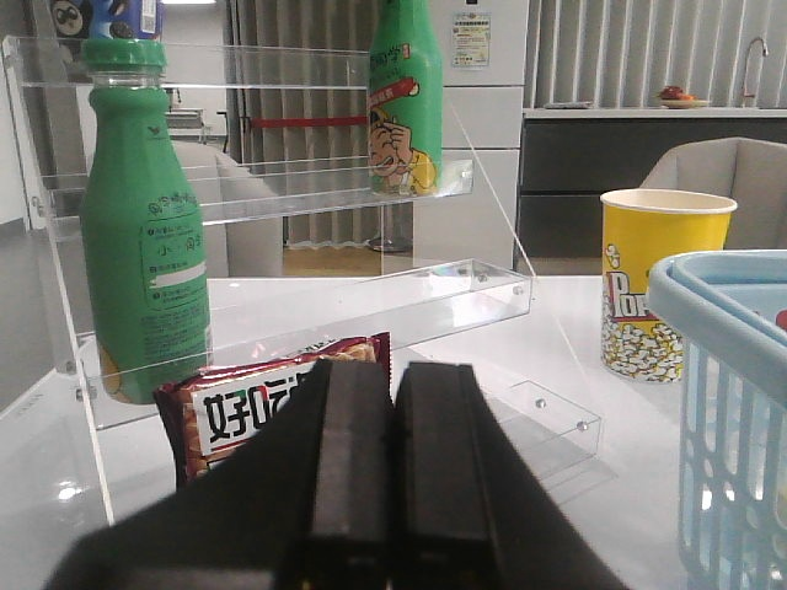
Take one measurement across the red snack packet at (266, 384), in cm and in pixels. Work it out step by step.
Physical size ≈ 12.6 cm
Edge pixels: (168, 438), (355, 337)
Apparent size = √((355 - 168)² + (438 - 337)²) = 213 px
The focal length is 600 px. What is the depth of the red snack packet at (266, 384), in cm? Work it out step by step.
Distance = focal length × physical size / apparent size = 600 × 12.6 / 213 = 35.5 cm
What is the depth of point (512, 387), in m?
0.598
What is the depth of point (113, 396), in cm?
34.4
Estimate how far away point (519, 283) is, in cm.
51.8
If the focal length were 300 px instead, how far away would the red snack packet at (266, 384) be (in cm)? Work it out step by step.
Distance = focal length × physical size / apparent size = 300 × 12.6 / 213 = 17.7 cm
